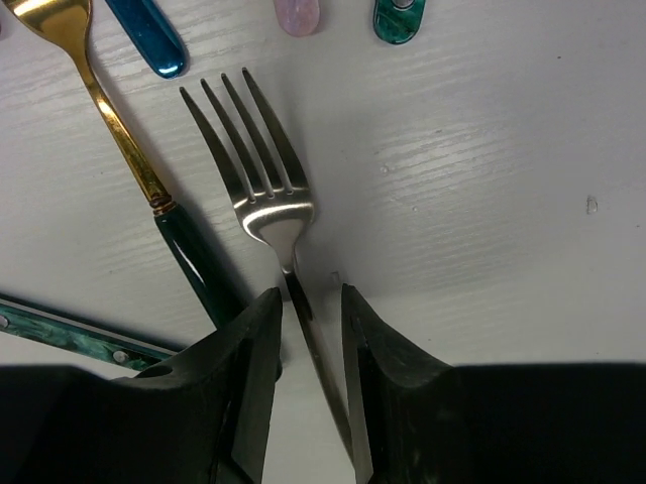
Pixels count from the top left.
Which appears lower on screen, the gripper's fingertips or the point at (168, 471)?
the point at (168, 471)

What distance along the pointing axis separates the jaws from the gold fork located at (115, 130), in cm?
2.4 centimeters

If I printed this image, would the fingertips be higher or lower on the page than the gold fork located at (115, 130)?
lower

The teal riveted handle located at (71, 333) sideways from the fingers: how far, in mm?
left: 95 millimeters

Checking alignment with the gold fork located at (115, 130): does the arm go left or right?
left

